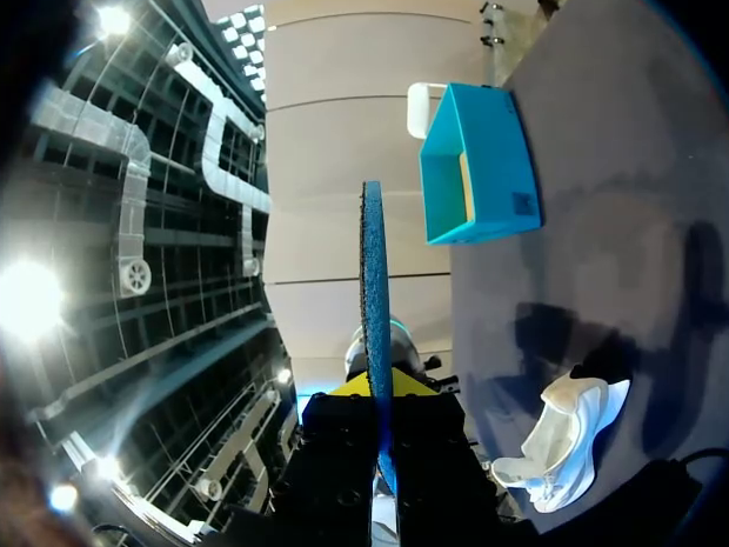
Input: Which is nearest the camera out of the surface at (301, 355) and the surface at (502, 388)?
Output: surface at (502, 388)
Input: Okay, the surface at (330, 164) versus the surface at (447, 107): which one's closer to the camera?
Output: surface at (447, 107)
Input: i need the depth for the surface at (235, 427)
Measure in m.
Output: 4.31
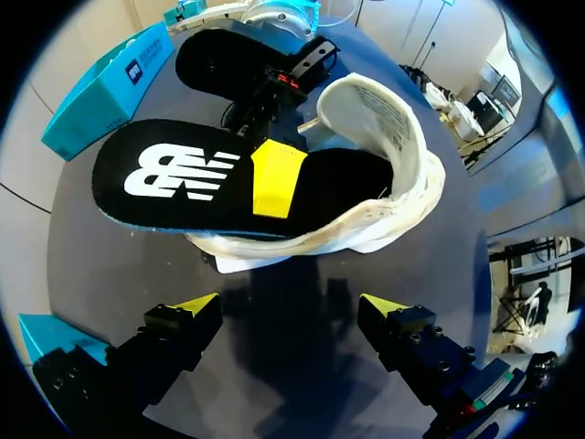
Input: Which is nearest the camera out of the surface at (347, 73) and the surface at (208, 291)?
Output: surface at (208, 291)
Input: Okay, the surface at (284, 83) versus the surface at (228, 320): which one's closer to the camera?
Output: surface at (284, 83)
Input: i need the depth for the surface at (189, 256)
Measure in m.
Output: 0.19
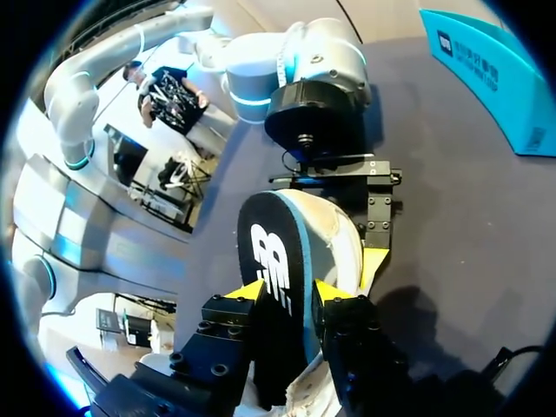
Input: Which is nearest the camera out of the surface at (274, 203) and the surface at (381, 129)?
Output: surface at (274, 203)
Input: Okay, the surface at (412, 107) versus the surface at (191, 131): which one's closer to the camera?
Output: surface at (412, 107)
Input: i need the depth for the surface at (301, 165)
Measure in m.
Output: 0.18
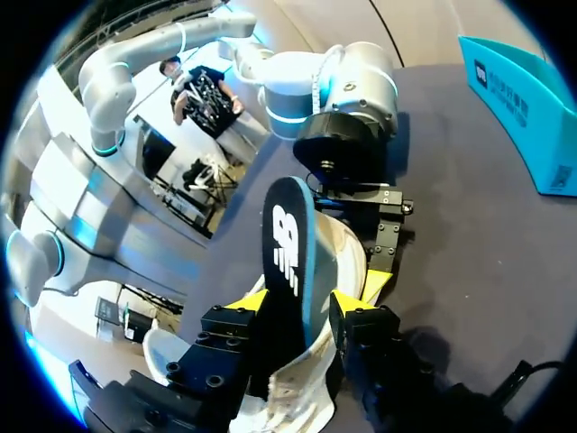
Input: Which is nearest the camera out of the surface at (449, 242) and the surface at (213, 80)?
Output: surface at (449, 242)
Input: Okay, the surface at (416, 299) versus the surface at (425, 235): which one's closer to the camera?
Output: surface at (416, 299)
Input: i need the depth for the surface at (233, 138)
Measure in m.
Output: 1.45
